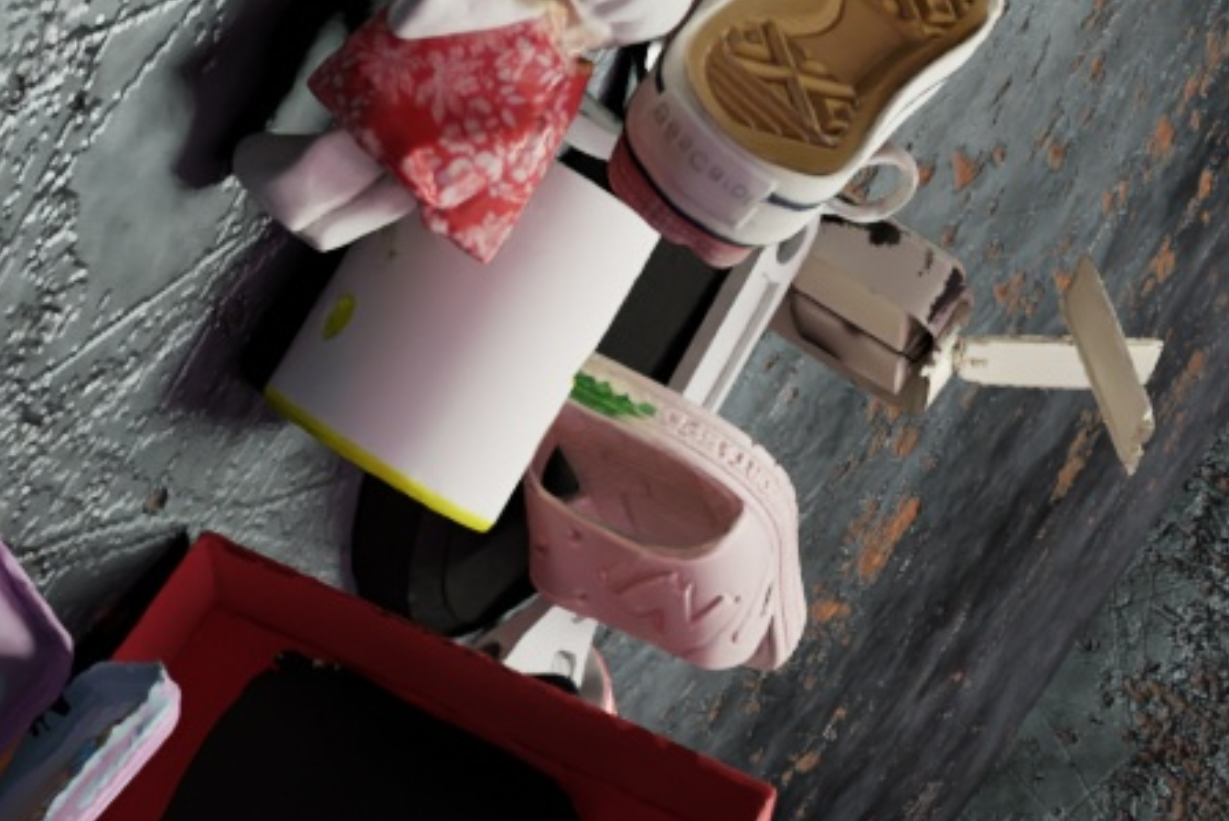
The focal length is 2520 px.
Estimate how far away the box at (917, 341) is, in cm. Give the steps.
Edges: (774, 316), (1152, 419)
True span ≈ 16.5 cm
Span in pixels = √((1152 − 774)² + (419 − 316)²) = 392 px
Depth = focal length × true span ÷ span in pixels = 2520 × 16.5 ÷ 392 = 106.1 cm
